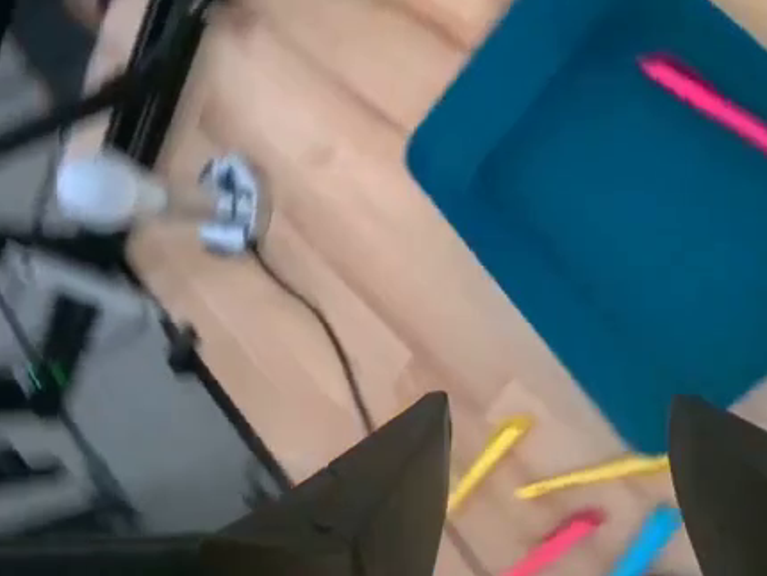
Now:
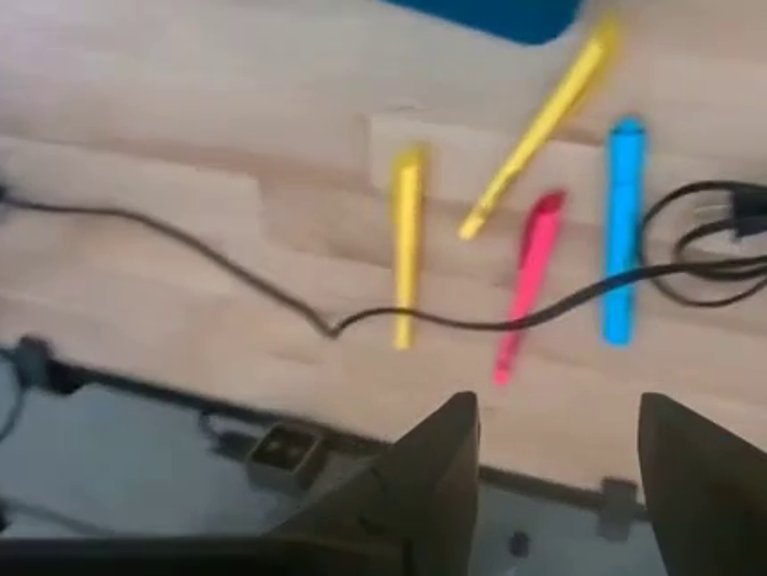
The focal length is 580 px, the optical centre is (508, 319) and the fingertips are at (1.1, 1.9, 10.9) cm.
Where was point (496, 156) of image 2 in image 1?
[575, 464]
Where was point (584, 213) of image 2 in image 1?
[611, 540]
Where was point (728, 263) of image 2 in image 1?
out of view
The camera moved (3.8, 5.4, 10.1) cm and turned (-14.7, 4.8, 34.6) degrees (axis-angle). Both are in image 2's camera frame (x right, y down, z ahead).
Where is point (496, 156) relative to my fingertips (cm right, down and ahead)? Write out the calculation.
In image 1: (575, 464)
Lens distortion: small
Without the rotation = (575, 464) rotated by (14.7, -4.8, -34.6) degrees = (553, 273)
Parallax in y = 273 − 156 = 117 px
Pixels from centre = 273 − 319 = -46 px
Depth = (focal length × move down − pixels from centre × move ahead) ÷ parallax = (580 × 5.4 − (-46) × 10.1) ÷ 117 = (3132 − (-464.6)) ÷ 117 = 3596.6 ÷ 117 = 30.7 cm
Right of the camera = (x − centre x) × depth ÷ focal length = (496 − 508) × 30.7 ÷ 580 = -0.6 cm
Down from the camera = (y − centre y) × depth ÷ focal length = (156 − 319) × 30.7 ÷ 580 = -8.6 cm
Offset = (right, down, depth) − fingertips = (-0.6, -8.6, 30.7) − (1.1, 1.9, 10.9) = (-1.7, -10.5, 19.8) cm
Between the fingers? no
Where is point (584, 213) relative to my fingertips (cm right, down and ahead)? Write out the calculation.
In image 1: (611, 540)
Lens distortion: small
Without the rotation = (611, 540) rotated by (14.7, -4.8, -34.6) degrees = (619, 312)
Parallax in y = 312 − 213 = 99 px
Pixels from centre = 312 − 319 = -7 px
Depth = (focal length × move down − pixels from centre × move ahead) ÷ parallax = (580 × 5.4 − (-7) × 10.1) ÷ 99 = (3132 − (-70.7)) ÷ 99 = 3202.7 ÷ 99 = 32.4 cm
Right of the camera = (x − centre x) × depth ÷ focal length = (584 − 508) × 32.4 ÷ 580 = 4.2 cm
Down from the camera = (y − centre y) × depth ÷ focal length = (213 − 319) × 32.4 ÷ 580 = -5.9 cm
Offset = (right, down, depth) − fingertips = (4.2, -5.9, 32.4) − (1.1, 1.9, 10.9) = (3.1, -7.8, 21.5) cm
Between the fingers? no
